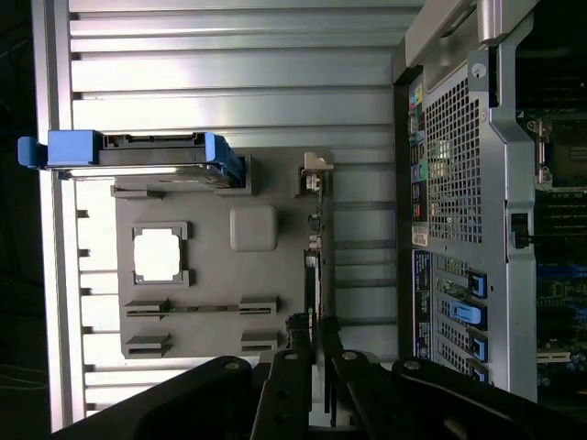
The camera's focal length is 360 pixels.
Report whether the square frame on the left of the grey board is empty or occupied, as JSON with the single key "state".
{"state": "occupied"}
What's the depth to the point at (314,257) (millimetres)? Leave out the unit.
292
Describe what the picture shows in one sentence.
A black gripper reaches over a grey board holding computer-like parts on a slotted metal table, with a metal computer chassis with blue latches on the right.
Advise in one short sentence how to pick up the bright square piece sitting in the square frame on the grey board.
Grip it gently by its opposite edges and lift it straight up.
